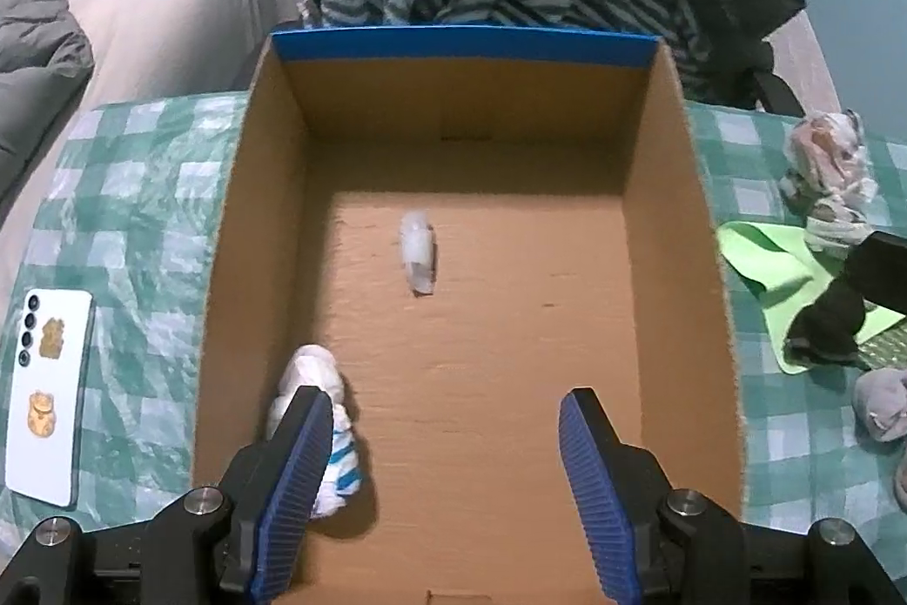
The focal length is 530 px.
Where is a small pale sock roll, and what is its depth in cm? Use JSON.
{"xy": [419, 247], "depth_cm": 32.7}
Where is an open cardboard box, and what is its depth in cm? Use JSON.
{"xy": [697, 231], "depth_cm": 23.6}
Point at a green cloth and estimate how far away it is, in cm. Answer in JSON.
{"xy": [768, 257], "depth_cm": 33.2}
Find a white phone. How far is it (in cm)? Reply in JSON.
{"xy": [50, 396], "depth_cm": 30.1}
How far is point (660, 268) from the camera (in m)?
0.285
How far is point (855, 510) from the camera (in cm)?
26.5
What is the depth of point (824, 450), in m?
0.285
